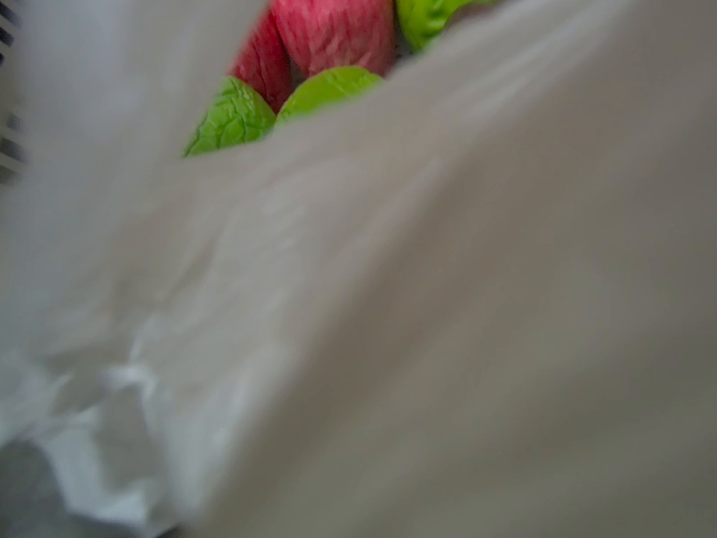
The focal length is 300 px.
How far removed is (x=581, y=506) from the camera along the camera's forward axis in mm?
60

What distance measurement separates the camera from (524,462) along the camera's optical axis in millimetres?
80

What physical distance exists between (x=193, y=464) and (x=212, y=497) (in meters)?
0.035

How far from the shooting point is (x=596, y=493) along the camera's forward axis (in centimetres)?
9.9

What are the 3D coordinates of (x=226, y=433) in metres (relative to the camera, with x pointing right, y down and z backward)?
(-0.042, 0.050, -0.101)

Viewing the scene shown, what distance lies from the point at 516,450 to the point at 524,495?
1.0 centimetres

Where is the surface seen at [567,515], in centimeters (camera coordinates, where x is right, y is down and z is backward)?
(4.5, 4.9, -6.2)

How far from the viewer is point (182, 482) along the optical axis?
0.326 feet

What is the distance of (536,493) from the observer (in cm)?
7.4

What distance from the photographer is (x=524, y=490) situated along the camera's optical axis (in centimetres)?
8.0

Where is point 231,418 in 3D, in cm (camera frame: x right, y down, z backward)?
(-4.2, 4.6, -10.3)

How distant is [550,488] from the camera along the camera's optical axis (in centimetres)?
6.8

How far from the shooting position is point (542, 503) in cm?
7.1

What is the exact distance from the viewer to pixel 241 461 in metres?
0.085
